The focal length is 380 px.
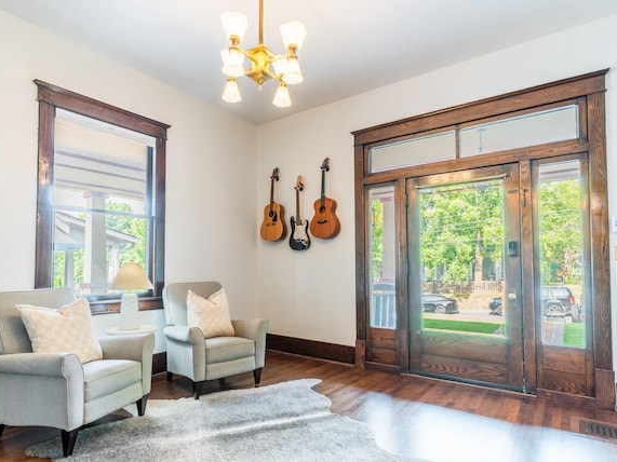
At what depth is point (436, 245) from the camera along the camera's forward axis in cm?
394

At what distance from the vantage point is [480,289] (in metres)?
3.67

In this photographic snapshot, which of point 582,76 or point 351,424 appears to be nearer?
point 351,424

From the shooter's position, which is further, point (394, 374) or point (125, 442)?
point (394, 374)

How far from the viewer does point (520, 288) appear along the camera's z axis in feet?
11.3

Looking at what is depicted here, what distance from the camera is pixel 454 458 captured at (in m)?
2.27

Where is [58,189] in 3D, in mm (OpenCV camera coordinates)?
(-2192, -365, 3315)

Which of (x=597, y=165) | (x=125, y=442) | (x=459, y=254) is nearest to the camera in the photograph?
(x=125, y=442)

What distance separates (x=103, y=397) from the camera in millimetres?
2405

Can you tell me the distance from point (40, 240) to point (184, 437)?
1970 millimetres

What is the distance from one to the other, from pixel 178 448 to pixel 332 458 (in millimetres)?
931

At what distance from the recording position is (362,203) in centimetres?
436

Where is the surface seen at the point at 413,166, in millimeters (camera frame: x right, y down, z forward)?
(1098, -675, 4062)

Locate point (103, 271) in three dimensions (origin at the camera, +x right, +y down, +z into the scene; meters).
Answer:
(-1.96, 0.39, 3.62)

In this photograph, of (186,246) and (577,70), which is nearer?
(577,70)

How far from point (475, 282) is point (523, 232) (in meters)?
0.62

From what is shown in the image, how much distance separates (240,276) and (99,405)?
2.70 m

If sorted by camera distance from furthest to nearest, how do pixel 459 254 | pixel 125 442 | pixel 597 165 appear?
pixel 459 254, pixel 597 165, pixel 125 442

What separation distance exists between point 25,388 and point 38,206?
1.49 meters

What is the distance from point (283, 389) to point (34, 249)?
2380 millimetres

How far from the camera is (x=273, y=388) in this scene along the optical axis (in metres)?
3.43

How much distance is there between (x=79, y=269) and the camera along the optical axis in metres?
3.45

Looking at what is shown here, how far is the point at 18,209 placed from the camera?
2.97 meters
